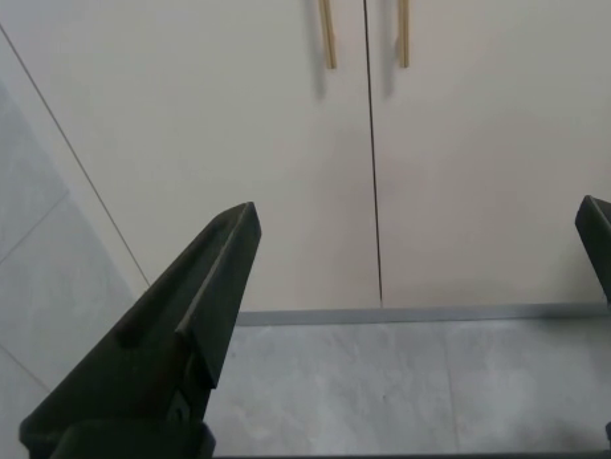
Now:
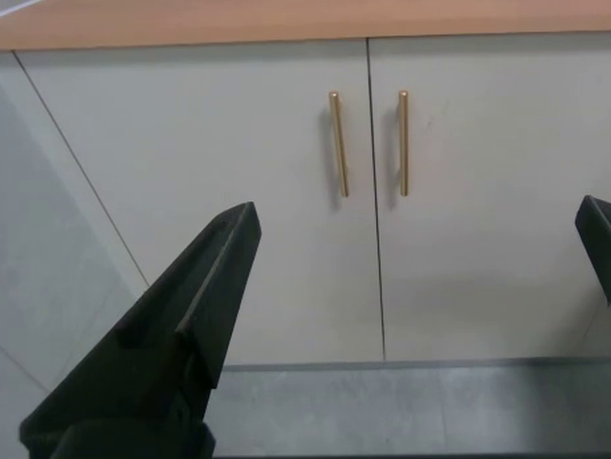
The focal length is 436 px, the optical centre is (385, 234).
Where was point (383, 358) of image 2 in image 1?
[381, 305]
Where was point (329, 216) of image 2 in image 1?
[314, 108]
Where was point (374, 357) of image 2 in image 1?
[370, 304]
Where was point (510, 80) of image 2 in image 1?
out of view
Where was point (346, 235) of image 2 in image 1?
[335, 135]
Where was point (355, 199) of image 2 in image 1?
[343, 81]
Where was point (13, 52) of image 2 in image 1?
out of view
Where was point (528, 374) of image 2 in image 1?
[541, 329]
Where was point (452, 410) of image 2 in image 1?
[458, 367]
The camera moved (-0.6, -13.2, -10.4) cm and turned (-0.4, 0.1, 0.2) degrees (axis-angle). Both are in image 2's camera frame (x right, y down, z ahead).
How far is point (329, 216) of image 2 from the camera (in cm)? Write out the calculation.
Match in image 1: (314, 108)
Lens distortion: small
Corrected for the turn = (314, 108) rotated by (0.4, -0.1, -0.2) degrees = (313, 105)
Shift in y = 105 − 216 = -111 px
Pixels from centre = 105 − 234 = -129 px
Depth = (focal length × move down − pixels from centre × move ahead) ÷ shift = (436 × (-13.2) − (-129) × (-10.4)) ÷ (-111) = (-5755.2 − 1341.6) ÷ (-111) = -7096.8 ÷ (-111) = 63.9 cm
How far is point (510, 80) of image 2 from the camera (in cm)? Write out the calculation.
Match in image 1: out of view, so can't triangulate
Depth by eye ≈ 49.7 cm
